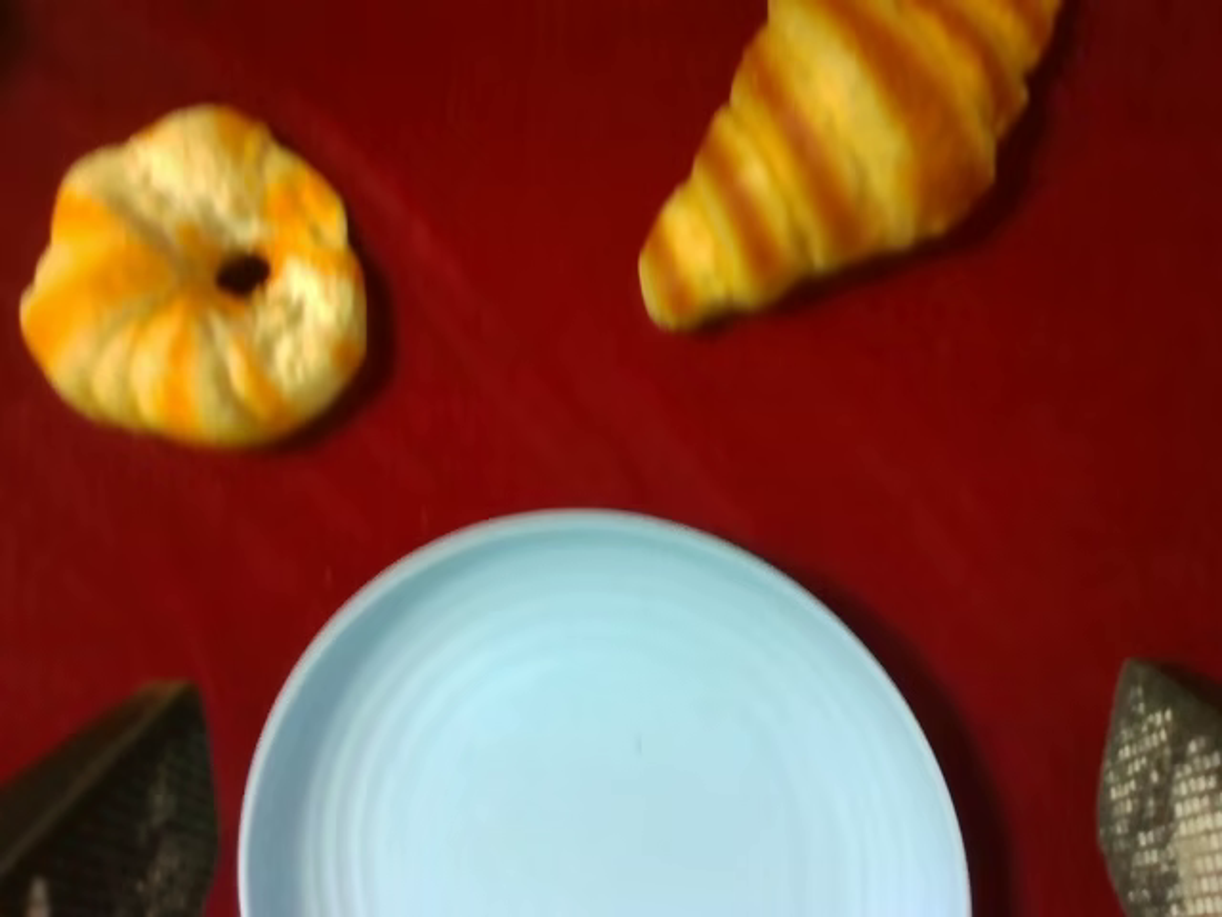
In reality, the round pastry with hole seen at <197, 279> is 4.1 inches wide.
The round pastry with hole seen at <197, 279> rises 1.7 inches from the table.
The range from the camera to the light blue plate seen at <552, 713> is 15.1 inches.
